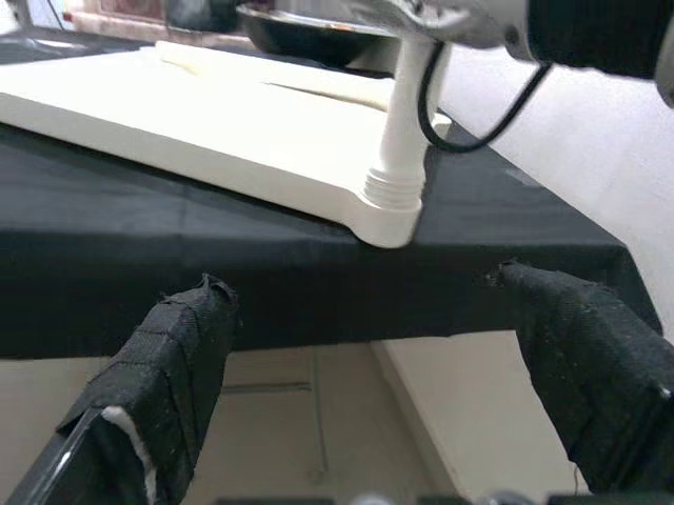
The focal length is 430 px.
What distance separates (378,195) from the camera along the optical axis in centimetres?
34.8

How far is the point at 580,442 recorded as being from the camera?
7.6cm

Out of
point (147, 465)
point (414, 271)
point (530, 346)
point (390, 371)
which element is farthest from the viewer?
point (390, 371)

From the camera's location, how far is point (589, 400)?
74 mm

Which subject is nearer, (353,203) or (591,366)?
(591,366)

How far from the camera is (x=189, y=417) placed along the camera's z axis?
0.077 metres

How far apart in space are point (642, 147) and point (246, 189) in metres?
0.441

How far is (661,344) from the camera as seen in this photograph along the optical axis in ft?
0.221

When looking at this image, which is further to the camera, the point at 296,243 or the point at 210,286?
the point at 296,243

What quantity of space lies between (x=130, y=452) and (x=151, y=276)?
0.918 ft

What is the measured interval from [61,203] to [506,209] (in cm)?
41.1

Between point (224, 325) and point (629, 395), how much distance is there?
77mm

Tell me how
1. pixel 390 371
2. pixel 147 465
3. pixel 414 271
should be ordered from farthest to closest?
pixel 390 371 → pixel 414 271 → pixel 147 465

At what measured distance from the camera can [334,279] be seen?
1.215 ft

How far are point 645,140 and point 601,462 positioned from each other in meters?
0.529

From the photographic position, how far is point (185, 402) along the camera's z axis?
7.6cm

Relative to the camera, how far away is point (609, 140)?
1.663 ft

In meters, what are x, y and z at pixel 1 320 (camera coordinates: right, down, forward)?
(-0.246, 0.047, 0.309)

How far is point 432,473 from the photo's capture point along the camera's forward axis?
2.888ft

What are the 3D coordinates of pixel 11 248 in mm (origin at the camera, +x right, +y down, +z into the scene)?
(-223, -5, 289)

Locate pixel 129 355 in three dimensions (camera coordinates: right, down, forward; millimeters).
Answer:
(-34, 16, 70)

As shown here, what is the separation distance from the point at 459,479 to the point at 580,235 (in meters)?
0.576

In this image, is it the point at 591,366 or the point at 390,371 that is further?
the point at 390,371
